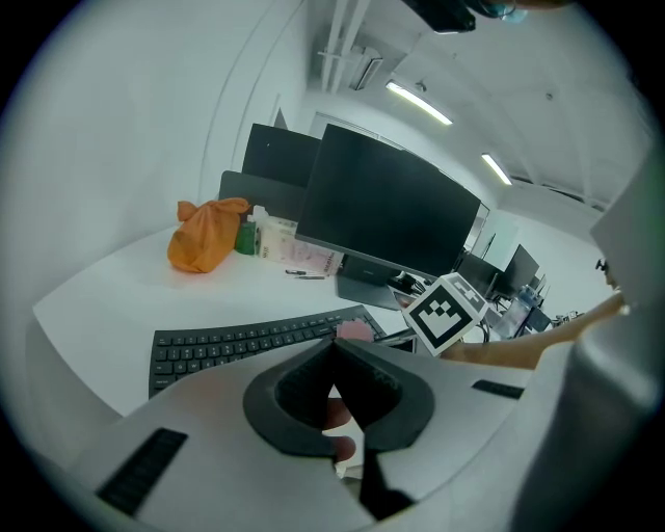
> Find the depth of point 285,139.
1) 43.5 inches
2) 20.0 inches
3) 94.6 inches
2
> Find the depth of point 381,125.
1) 90.1 inches
2) 131.6 inches
1
> Find the depth of point 219,351.
1) 3.5 inches
2) 1.8 inches
3) 6.9 inches
3
